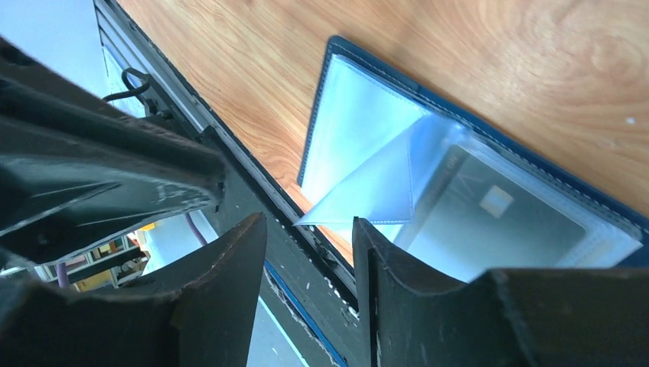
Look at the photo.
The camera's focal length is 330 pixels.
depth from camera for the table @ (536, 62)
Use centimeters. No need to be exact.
11
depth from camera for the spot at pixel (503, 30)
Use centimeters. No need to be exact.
11
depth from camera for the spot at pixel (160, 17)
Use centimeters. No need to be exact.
34
